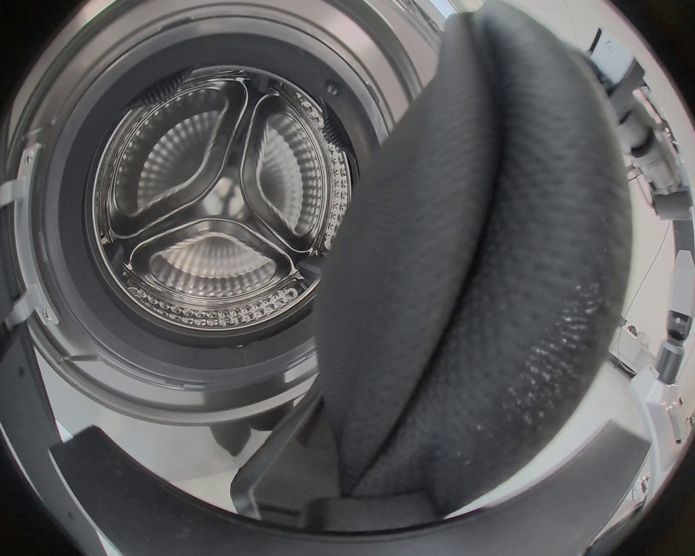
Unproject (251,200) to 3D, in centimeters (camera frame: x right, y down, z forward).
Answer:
(-20.4, -16.3, 35.8)

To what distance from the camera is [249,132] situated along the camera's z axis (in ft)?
1.03

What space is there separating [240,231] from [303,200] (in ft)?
0.56

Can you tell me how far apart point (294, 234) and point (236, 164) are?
21.4 cm

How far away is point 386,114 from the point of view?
15.2 centimetres

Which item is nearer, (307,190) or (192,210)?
(192,210)

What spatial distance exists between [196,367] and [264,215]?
0.34 meters

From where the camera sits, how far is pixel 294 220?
0.45 metres

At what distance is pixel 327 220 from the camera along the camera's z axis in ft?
1.54

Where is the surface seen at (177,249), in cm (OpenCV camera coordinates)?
(-35.3, -5.7, 30.7)

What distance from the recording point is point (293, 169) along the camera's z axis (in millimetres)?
405

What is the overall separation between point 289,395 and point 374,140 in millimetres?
331

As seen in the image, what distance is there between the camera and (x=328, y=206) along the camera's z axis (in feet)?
1.48

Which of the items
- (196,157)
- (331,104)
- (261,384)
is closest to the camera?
(331,104)

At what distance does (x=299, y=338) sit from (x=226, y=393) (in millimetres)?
110

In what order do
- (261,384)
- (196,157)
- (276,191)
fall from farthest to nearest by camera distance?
1. (276,191)
2. (196,157)
3. (261,384)

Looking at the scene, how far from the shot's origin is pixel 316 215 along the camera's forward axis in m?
0.47

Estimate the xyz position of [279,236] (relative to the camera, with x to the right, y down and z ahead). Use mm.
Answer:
(-163, -96, 435)

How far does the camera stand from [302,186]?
1.431ft

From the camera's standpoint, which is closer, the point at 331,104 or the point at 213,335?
the point at 331,104

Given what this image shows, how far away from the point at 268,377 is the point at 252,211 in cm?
33.2

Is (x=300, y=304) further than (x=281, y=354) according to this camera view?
Yes

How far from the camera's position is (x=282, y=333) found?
9.60 inches
